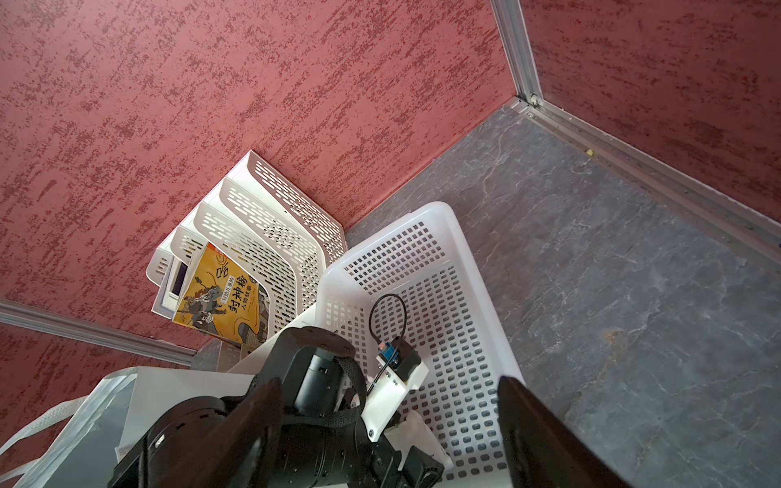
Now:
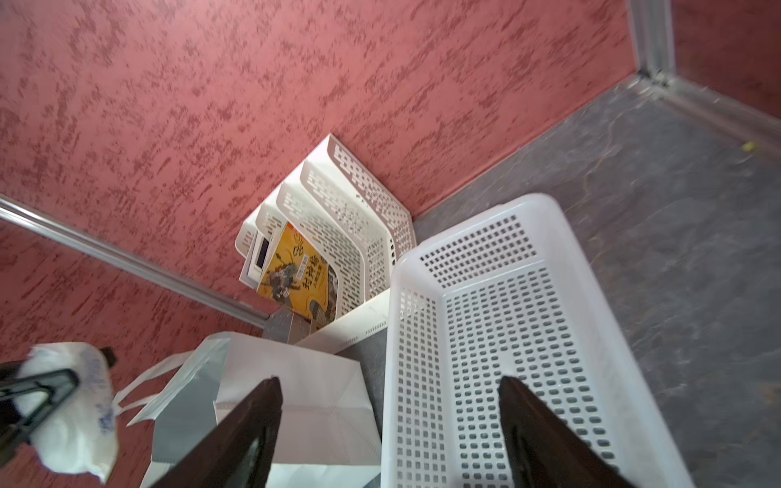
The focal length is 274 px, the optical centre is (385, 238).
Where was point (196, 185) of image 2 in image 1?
[93, 210]
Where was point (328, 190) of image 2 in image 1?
[253, 207]
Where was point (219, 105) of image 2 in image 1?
[117, 121]
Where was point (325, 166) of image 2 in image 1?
[246, 182]
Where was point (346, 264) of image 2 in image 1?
[279, 281]
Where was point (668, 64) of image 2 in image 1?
[537, 90]
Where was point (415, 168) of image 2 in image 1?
[342, 181]
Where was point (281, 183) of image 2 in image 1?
[199, 203]
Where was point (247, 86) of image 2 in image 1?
[151, 101]
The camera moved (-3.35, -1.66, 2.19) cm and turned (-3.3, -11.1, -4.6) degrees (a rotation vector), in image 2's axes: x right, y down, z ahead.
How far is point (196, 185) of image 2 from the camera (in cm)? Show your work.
In image 1: (93, 210)
Lens distortion: small
Without the rotation = (93, 210) rotated by (3.3, 11.1, 4.6) degrees = (189, 182)
Disparity in x = 189 - 196 = -7 px, too small to triangulate
Estimated depth: about 62.6 cm
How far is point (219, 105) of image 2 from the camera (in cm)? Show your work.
In image 1: (117, 121)
Lens distortion: small, but non-square pixels can throw off triangulation
Estimated depth: about 51.2 cm
